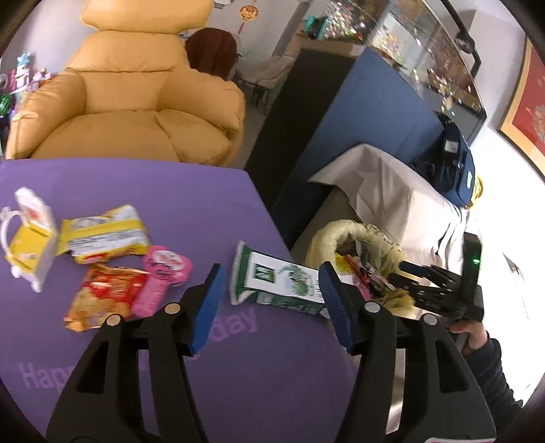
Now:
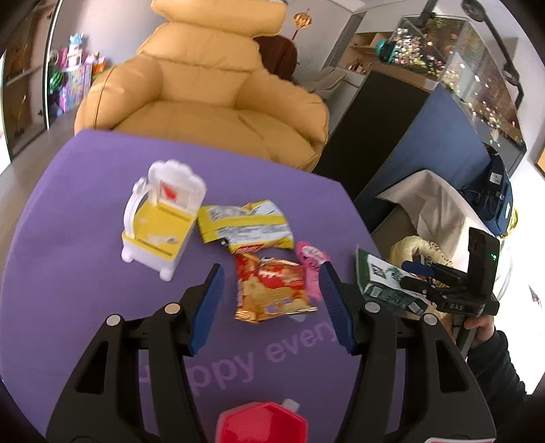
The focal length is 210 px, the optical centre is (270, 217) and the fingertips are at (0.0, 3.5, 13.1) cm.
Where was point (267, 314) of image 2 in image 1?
[88, 324]
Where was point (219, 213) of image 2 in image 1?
[76, 225]
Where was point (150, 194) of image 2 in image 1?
[21, 217]
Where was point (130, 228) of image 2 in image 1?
[7, 249]
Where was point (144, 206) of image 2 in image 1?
[21, 228]
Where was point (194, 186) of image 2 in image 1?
[37, 207]
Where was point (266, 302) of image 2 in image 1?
[90, 313]
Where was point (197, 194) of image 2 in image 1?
[42, 212]
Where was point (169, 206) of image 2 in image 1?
[36, 226]
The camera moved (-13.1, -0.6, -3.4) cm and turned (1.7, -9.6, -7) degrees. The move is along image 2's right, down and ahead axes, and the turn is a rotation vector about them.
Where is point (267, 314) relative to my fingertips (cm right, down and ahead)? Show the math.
Match in image 1: (88, 324)
Lens distortion: too large to triangulate
Depth by eye: about 15.3 cm
Right of the camera: about -0.3 cm
Down from the camera: about 7.6 cm
Offset = (right, down, depth) - fingertips = (-0.3, 7.6, 15.3) - (0.0, 3.5, 13.1) = (-0.3, 4.1, 2.2) cm
Would the fingertips close on that exact spot? no
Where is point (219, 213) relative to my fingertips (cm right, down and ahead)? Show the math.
Match in image 1: (76, 225)
Lens distortion: too large to triangulate
Depth by eye: about 22.0 cm
Right of the camera: about -5.5 cm
Down from the camera: about -0.4 cm
Offset = (right, down, depth) - fingertips = (-5.5, -0.4, 22.0) - (0.0, 3.5, 13.1) = (-5.5, -3.9, 8.9) cm
Would the fingertips close on that exact spot? no
